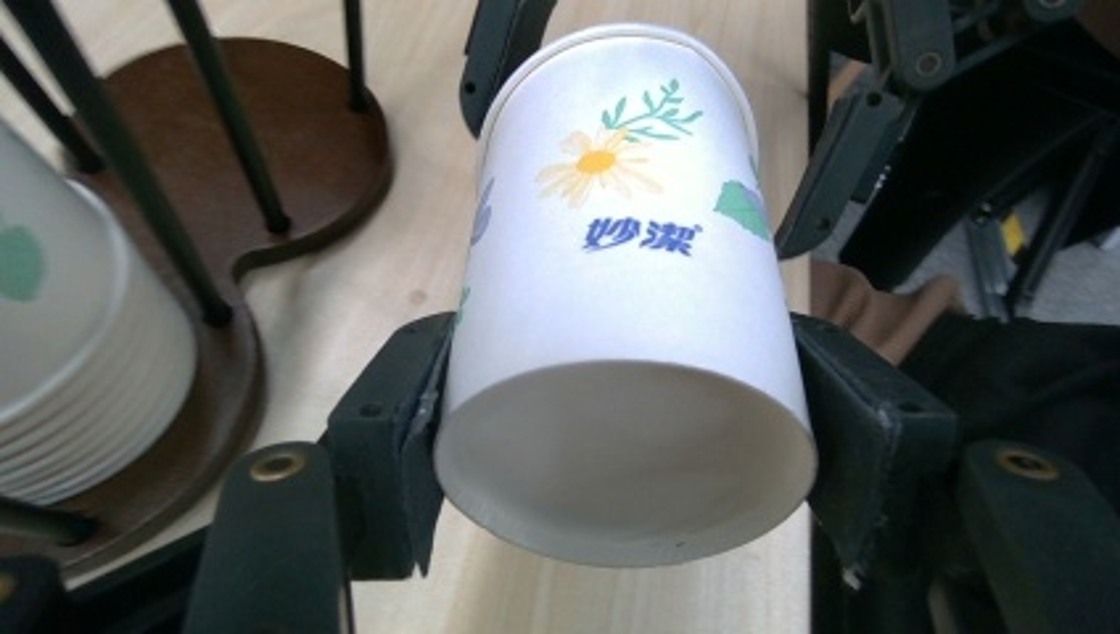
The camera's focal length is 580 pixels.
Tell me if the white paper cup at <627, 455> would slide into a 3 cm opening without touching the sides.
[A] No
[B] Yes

[A]

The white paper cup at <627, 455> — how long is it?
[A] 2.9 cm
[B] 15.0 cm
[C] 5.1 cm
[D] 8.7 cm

[D]

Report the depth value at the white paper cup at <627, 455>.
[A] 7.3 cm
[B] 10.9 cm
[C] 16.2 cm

[A]

